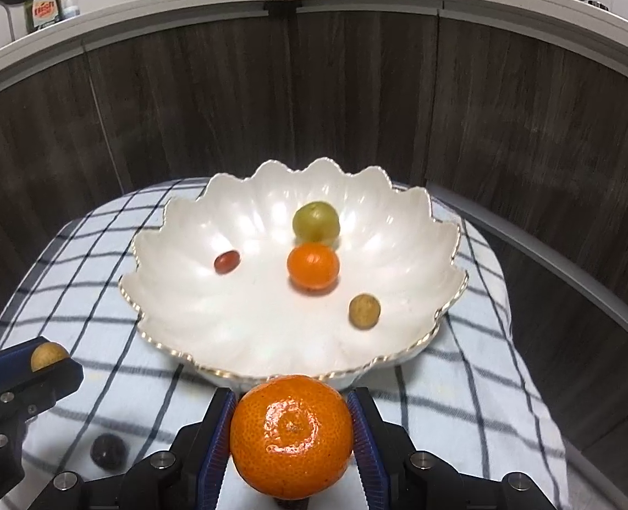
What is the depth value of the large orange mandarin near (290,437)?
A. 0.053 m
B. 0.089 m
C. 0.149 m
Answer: B
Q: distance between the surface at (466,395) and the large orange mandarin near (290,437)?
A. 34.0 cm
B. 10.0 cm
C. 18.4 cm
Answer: C
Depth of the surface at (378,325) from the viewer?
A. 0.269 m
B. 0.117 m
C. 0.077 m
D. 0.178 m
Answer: A
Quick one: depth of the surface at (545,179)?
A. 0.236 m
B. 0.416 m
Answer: B
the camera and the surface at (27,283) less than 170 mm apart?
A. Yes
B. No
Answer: B
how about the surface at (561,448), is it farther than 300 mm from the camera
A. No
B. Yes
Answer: A
